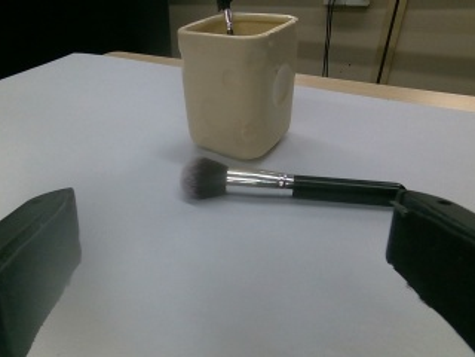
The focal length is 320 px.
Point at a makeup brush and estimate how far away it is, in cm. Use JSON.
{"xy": [211, 179], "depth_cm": 24.6}
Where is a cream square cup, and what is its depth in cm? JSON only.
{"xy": [239, 66], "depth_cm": 23.6}
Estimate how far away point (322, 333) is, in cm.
16.2
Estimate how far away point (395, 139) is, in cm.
30.3
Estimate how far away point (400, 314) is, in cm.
16.6
